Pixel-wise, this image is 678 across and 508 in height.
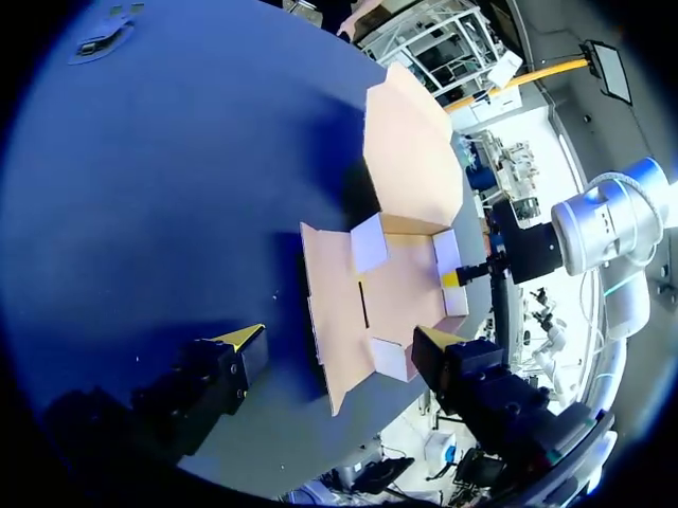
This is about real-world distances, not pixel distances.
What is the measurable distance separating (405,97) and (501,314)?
4.356ft

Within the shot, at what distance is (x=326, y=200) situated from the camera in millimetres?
200

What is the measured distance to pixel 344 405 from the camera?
0.164m

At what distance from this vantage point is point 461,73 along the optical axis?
7.812ft

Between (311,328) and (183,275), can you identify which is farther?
(311,328)

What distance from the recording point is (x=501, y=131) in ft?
11.020

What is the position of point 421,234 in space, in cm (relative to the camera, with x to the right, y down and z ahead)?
(11.2, -1.9, 29.9)

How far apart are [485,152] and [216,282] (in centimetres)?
492.8

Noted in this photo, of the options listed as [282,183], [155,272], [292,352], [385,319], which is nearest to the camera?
[155,272]

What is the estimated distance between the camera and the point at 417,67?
2244 mm

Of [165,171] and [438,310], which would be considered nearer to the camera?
[165,171]

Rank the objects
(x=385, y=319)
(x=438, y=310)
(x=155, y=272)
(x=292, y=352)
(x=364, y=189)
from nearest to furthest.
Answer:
(x=155, y=272) → (x=292, y=352) → (x=385, y=319) → (x=364, y=189) → (x=438, y=310)

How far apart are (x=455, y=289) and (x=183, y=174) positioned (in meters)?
0.359

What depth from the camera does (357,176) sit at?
238 mm

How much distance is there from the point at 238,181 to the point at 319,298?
0.104 meters

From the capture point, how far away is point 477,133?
3.548 m

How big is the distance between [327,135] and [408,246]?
6.50 inches

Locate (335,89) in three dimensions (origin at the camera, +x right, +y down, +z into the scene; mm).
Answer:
(-8, -221, 254)

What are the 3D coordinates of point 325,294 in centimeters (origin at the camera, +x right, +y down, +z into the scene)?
(-1.1, 3.5, 16.6)

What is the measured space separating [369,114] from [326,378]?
20.5 centimetres

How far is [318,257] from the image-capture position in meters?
0.168

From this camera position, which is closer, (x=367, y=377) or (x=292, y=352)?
(x=292, y=352)

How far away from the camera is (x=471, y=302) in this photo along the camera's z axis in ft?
1.444
